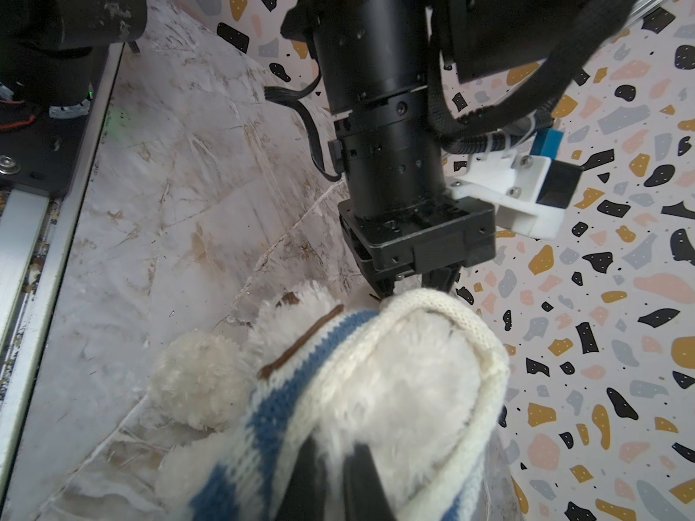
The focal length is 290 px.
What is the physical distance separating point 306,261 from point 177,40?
0.338m

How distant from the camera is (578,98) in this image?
0.659 m

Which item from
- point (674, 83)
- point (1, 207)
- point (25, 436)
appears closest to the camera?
point (25, 436)

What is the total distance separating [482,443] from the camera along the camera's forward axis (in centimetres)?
9.1

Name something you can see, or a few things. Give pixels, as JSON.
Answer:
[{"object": "bear", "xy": [198, 379]}]

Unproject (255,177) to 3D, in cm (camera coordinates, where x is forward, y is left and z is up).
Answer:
(40.0, 12.9, 10.8)

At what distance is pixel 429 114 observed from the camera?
146 millimetres

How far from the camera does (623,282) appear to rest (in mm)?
564

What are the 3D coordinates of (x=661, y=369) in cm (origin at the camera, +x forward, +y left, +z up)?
(51.6, -51.9, -16.9)

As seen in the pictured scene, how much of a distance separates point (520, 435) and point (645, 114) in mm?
633

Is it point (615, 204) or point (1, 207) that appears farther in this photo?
point (615, 204)

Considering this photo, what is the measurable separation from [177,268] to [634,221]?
2.485 ft

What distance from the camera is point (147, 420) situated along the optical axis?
8.82 inches

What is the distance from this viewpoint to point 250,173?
0.396m

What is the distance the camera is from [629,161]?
586mm

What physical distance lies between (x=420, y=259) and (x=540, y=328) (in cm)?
62.7

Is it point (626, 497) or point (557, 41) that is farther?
point (626, 497)

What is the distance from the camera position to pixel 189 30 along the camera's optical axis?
416 mm
